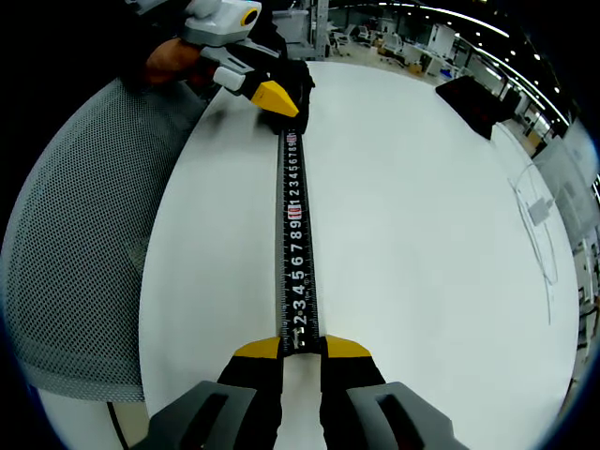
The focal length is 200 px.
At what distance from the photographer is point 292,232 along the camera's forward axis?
0.143m

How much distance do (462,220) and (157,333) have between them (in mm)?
326

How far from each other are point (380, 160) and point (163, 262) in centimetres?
24.6

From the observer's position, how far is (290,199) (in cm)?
15.4

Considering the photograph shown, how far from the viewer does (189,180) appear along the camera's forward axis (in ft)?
0.614

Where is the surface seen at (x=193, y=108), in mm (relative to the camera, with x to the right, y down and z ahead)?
(-187, -225, 252)

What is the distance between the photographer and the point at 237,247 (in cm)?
15.6

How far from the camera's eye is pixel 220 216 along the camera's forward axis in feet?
0.551

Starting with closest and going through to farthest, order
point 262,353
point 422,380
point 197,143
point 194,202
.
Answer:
point 262,353, point 422,380, point 194,202, point 197,143

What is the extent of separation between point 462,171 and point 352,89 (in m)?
0.242

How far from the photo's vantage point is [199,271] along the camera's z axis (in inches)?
5.74

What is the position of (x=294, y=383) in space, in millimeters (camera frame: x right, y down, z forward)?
(-5, 102, 112)

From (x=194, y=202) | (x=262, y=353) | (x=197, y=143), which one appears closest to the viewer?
(x=262, y=353)

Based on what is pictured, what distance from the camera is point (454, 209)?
179mm

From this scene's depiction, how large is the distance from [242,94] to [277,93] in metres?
0.039

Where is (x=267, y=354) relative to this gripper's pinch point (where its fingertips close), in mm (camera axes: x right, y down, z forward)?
(-20, -5, -42)

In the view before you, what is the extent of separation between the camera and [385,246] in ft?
0.518

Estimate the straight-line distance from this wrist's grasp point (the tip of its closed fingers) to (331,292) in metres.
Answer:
0.032

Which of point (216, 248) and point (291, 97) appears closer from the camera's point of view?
point (216, 248)

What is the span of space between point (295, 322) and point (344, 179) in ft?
0.455

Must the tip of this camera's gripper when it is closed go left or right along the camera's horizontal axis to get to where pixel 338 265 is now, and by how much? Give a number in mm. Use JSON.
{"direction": "right", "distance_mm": 25}

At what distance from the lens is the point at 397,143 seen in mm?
218

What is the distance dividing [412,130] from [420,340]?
28.3 cm

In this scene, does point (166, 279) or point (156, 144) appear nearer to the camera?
point (166, 279)

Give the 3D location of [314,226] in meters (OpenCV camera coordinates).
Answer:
(0.011, -0.010, 0.164)

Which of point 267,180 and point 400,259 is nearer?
point 400,259

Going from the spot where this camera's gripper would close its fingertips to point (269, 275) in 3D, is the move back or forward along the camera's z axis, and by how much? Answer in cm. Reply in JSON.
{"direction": "forward", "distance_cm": 2.1}
